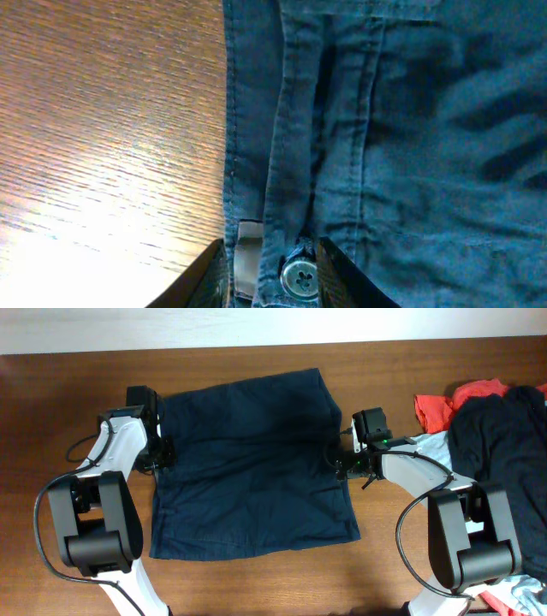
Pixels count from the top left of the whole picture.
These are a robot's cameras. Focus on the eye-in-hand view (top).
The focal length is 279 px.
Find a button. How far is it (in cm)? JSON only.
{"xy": [299, 276], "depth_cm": 11.2}
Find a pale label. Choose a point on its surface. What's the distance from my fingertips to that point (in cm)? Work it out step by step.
Where the fingertips would meet: at (271, 253), depth ~ 9.5 cm
Pale label: at (249, 249), depth ~ 11.2 cm
Ahead = object depth - fingertip depth = 11.2 - 9.5 = 1.7 cm
Right of the fingertips ~ -0.9 cm
Down from the fingertips ~ 0.5 cm
Total distance = sqrt(ahead**2 + right**2 + down**2) = sqrt(1.7**2 + (-0.9)**2 + 0.5**2) = 2.0 cm
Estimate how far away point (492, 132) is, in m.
0.099
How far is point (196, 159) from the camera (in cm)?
11.1
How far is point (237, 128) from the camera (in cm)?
10.5
